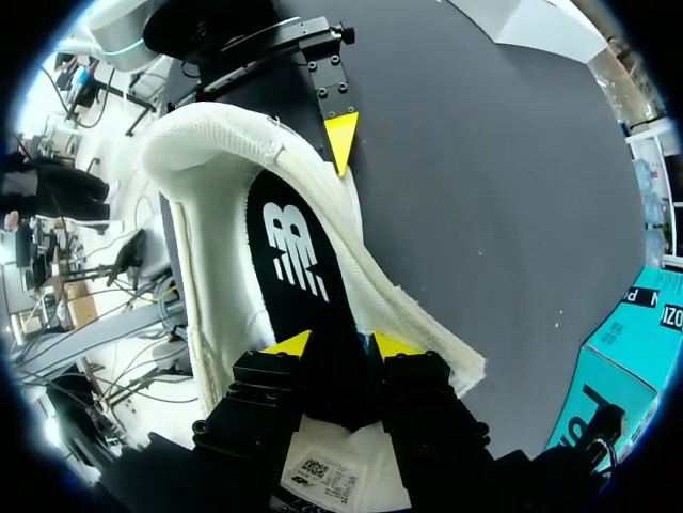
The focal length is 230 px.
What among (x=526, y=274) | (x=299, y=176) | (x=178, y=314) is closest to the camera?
(x=299, y=176)

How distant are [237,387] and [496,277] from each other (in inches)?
7.09

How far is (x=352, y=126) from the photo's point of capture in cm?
11.4

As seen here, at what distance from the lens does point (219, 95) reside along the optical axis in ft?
0.428

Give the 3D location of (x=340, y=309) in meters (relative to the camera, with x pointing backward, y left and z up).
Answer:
(-0.116, 0.001, -0.030)

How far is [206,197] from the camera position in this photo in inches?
3.33

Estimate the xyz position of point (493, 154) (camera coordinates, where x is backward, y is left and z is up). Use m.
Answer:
(-0.138, -0.119, 0.077)

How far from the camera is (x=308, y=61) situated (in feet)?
0.328

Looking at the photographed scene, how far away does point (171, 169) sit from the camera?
0.060 m

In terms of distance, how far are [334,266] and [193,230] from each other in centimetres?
7.2

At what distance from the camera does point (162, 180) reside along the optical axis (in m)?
0.060

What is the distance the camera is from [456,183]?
144 millimetres

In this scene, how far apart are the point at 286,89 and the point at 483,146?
0.555ft

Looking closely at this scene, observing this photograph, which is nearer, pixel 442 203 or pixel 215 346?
pixel 215 346

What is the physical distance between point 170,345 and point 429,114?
3.821ft

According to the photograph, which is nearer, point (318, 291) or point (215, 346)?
point (215, 346)

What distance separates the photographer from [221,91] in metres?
0.124
